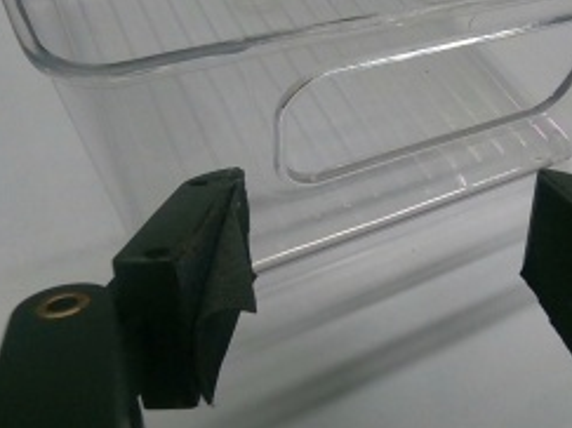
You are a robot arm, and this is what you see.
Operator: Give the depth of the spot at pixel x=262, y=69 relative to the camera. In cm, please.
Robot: It's about 9.1 cm away.
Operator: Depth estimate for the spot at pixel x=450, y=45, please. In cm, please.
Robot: 10.4 cm or so.
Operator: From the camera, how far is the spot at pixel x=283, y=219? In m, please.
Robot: 0.163 m from the camera.
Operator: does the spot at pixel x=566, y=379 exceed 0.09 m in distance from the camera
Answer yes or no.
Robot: Yes.
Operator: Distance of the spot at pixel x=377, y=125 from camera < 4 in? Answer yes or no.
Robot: No.
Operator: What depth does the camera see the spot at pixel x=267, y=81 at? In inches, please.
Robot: Estimated at 3.7 in.
